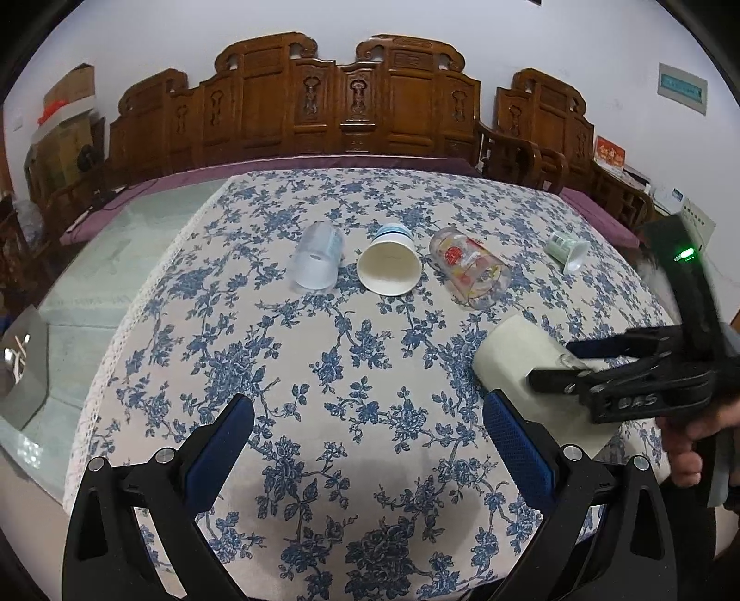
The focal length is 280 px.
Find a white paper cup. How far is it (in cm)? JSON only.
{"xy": [389, 268], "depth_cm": 31.6}
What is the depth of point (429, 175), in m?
0.66
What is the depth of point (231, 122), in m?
1.04
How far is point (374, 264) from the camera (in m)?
0.32
